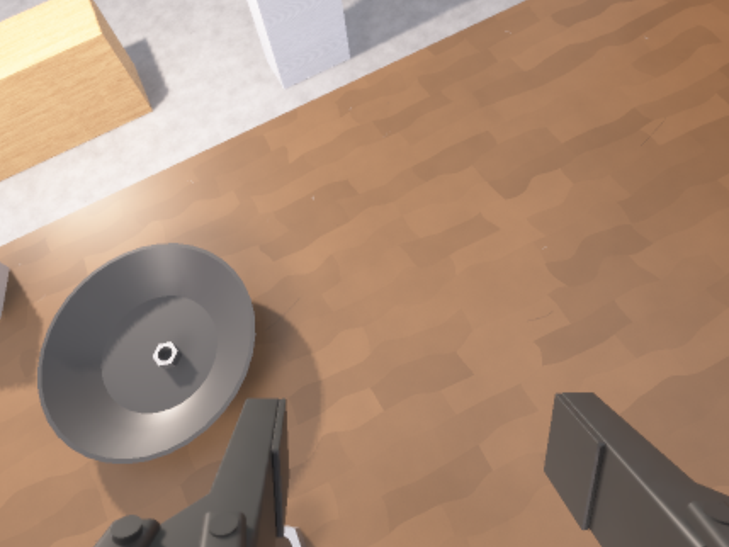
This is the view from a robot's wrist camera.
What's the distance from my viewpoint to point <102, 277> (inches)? Roughly 14.0 inches.
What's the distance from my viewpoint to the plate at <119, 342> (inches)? Roughly 13.7 inches.
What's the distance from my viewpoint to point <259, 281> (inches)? Roughly 14.4 inches.
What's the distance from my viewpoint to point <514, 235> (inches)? Roughly 14.3 inches.
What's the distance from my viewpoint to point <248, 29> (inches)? Roughly 76.7 inches.
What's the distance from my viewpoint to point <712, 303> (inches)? Roughly 12.9 inches.
